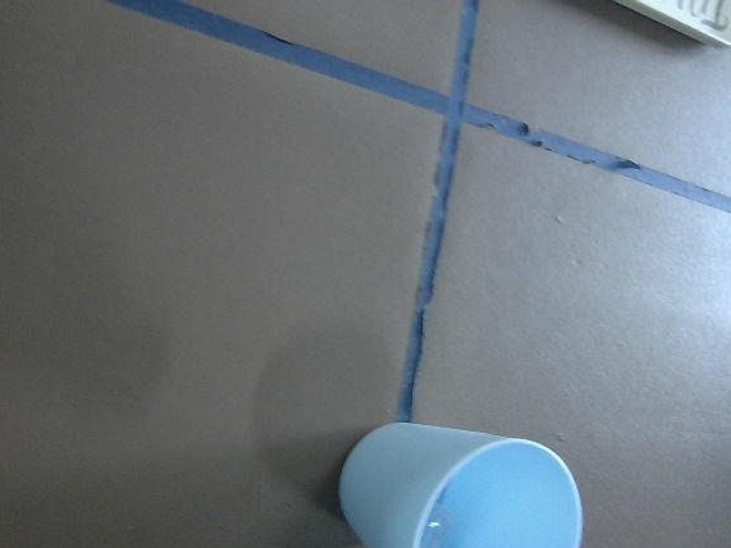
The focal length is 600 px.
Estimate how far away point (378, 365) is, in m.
0.287
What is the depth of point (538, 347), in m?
0.331
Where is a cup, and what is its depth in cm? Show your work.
Position in the image: (470, 512)
Opposite edges: (342, 507), (580, 541)
Size in pixels = sqrt((580 - 342)^2 + (541 - 507)^2) = 240 px
Physical size ≈ 9.8 cm
Distance from the camera = focal length * physical size / size in pixels = 600 * 9.8 / 240 = 24.5 cm
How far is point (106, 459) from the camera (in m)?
0.235
